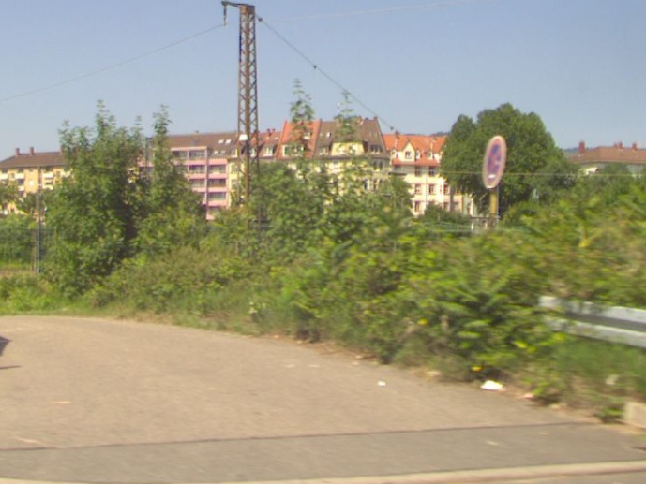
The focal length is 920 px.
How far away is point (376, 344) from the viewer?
37.0 feet

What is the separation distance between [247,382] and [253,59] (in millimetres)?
26728

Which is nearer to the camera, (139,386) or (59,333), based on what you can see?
(139,386)

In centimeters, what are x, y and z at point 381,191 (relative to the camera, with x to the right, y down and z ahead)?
(104, -91, 1715)

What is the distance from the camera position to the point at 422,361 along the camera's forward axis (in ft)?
34.0

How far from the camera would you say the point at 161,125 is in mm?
24801

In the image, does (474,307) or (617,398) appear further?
(474,307)

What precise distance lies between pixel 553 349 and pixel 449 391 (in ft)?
3.37

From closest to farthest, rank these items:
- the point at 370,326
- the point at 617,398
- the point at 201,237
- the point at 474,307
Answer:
1. the point at 617,398
2. the point at 474,307
3. the point at 370,326
4. the point at 201,237

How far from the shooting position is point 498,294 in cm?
909

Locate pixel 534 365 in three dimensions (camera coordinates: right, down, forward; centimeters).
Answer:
(192, 109, 869)

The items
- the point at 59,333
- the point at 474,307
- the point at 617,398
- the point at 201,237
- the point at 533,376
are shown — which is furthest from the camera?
the point at 201,237

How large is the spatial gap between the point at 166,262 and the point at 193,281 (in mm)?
2720

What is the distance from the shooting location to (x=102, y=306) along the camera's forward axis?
19.5 meters

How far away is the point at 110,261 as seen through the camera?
23391 mm

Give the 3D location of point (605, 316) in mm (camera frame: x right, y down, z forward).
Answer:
(2462, 632, 8387)

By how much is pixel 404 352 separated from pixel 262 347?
243cm

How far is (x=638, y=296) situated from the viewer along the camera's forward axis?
8.24m

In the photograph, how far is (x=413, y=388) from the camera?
353 inches

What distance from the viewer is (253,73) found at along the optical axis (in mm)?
34761

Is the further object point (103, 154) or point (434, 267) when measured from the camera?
point (103, 154)

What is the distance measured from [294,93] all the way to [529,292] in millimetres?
9715

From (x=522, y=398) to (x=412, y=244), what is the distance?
153 inches
